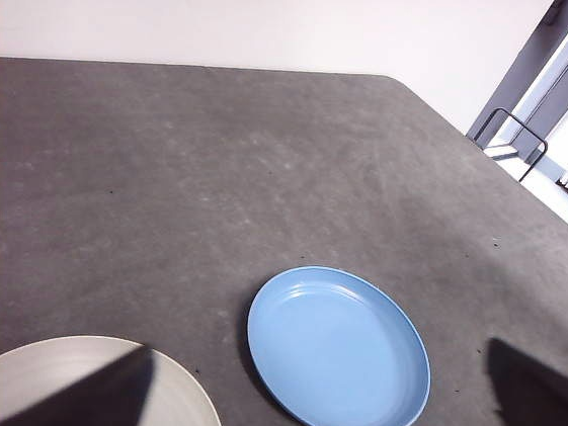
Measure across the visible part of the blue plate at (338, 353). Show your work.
Physical span ≈ 19.9 cm
Edge pixels: (267, 282), (409, 424)
Span in the image = √((409 - 267)² + (424 - 282)²) = 201 px
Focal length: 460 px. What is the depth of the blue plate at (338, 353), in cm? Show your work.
Depth = focal length · physical span / span in the image = 460 · 19.9 / 201 = 45.5 cm
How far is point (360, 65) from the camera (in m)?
1.119
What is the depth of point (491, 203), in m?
0.893
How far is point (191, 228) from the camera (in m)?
0.538
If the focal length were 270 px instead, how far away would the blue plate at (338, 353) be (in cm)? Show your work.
Depth = focal length · physical span / span in the image = 270 · 19.9 / 201 = 26.7 cm
